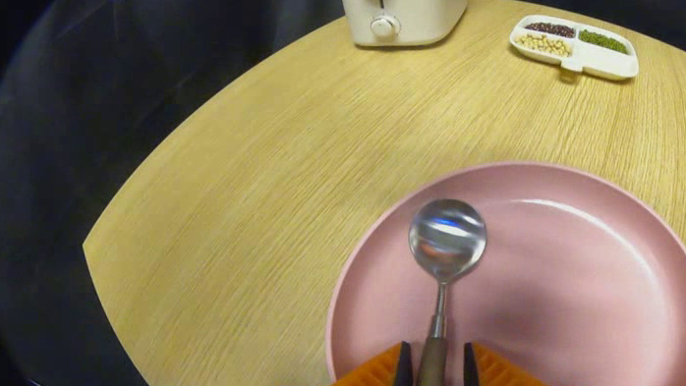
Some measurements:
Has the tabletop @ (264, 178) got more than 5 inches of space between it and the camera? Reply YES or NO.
YES
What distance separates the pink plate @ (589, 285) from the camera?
approx. 5.3 inches
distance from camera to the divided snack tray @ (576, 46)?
approx. 11.0 inches
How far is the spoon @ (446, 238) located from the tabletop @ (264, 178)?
approx. 6.7 inches
